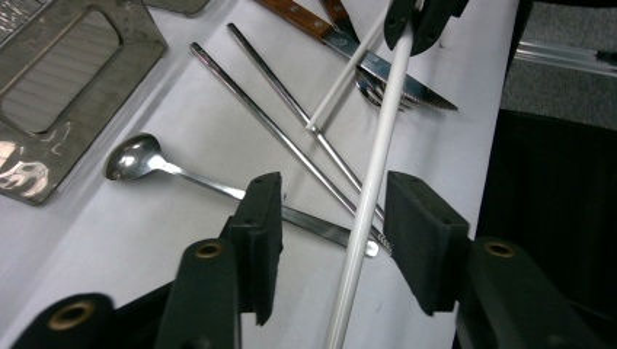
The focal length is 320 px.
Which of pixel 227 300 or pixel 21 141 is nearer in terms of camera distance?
pixel 227 300

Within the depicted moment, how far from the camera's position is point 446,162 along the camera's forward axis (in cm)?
18.7

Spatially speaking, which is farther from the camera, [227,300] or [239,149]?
[239,149]

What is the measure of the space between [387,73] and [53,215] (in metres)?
0.232

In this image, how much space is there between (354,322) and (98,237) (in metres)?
0.154

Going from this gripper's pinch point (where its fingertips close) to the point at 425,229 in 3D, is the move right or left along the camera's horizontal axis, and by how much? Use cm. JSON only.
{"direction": "right", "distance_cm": 1.8}

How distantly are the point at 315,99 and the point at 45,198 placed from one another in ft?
0.598

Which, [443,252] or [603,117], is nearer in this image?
[443,252]

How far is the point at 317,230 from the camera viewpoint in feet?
0.560

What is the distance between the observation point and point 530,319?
5.0 centimetres

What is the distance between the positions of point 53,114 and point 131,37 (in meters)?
0.072

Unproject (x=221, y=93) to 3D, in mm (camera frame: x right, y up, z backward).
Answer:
(-61, 58, -226)

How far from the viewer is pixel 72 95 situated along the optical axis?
0.620ft

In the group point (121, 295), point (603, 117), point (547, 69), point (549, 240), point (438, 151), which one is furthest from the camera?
point (547, 69)

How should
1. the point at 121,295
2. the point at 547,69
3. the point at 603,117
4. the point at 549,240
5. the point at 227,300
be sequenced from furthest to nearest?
the point at 547,69 > the point at 603,117 > the point at 549,240 > the point at 121,295 > the point at 227,300

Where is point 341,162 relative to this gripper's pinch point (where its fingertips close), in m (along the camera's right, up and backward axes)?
(0.010, 0.014, -0.077)

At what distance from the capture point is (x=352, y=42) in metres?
0.226

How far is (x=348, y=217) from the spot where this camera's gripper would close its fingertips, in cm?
6.9

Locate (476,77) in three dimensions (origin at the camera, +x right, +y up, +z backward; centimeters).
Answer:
(11.6, 6.6, -21.4)

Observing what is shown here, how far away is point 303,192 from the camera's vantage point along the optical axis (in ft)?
0.611

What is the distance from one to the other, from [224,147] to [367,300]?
4.94 inches

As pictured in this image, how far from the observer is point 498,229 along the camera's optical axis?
232 mm

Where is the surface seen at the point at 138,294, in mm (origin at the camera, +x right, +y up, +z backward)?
(-90, -65, -168)

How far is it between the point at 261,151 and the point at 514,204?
195 mm

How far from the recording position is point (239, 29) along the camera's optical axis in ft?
0.837

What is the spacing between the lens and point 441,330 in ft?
0.485

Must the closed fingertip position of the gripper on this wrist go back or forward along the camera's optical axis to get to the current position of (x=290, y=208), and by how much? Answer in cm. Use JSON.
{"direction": "forward", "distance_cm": 6.4}
